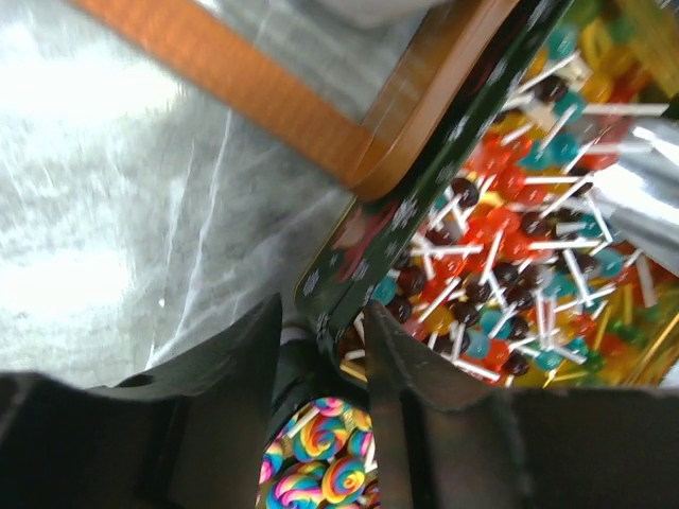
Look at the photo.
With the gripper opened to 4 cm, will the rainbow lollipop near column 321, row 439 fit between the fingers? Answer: yep
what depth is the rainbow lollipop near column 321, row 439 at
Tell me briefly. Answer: 20 cm or so.
